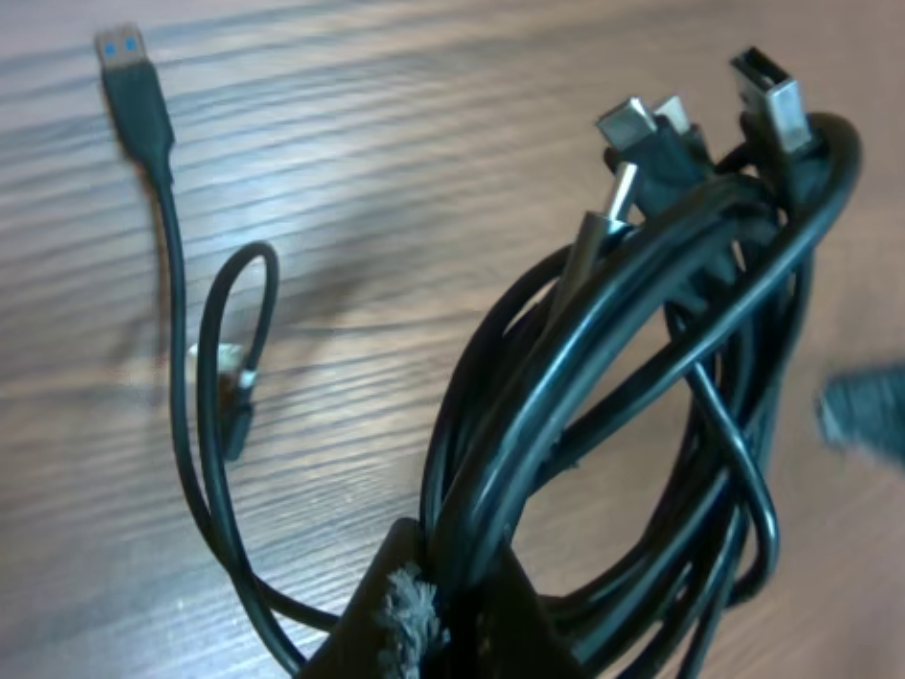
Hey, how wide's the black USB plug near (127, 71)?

Roughly 16 mm.

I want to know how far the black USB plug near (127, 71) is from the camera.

Roughly 189 mm from the viewpoint.

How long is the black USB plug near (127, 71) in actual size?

close to 48 mm

